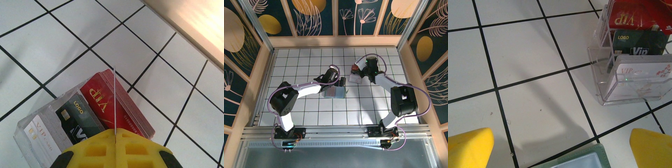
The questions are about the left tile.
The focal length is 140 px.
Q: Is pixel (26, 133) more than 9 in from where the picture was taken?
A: No.
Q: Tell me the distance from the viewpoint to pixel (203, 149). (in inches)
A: 9.4 in.
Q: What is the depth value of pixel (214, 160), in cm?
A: 23.6 cm.
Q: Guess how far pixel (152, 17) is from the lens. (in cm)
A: 32.4 cm.
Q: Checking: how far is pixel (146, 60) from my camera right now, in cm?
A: 27.2 cm.
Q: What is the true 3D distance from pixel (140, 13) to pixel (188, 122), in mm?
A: 252 mm.
